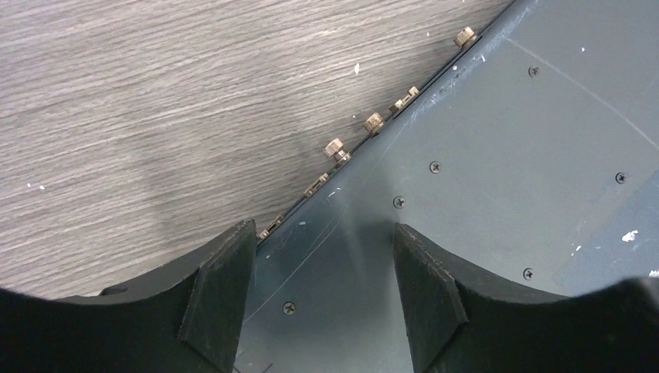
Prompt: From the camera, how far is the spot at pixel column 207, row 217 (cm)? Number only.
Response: 18.8

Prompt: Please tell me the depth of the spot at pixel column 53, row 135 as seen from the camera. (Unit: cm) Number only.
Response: 18.0

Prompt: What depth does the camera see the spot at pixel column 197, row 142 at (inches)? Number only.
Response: 7.4

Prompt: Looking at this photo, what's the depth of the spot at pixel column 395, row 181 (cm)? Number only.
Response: 15.6

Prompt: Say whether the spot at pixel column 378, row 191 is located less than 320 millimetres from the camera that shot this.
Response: yep

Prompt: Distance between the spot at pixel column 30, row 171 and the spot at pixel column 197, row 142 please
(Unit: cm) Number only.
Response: 8.9

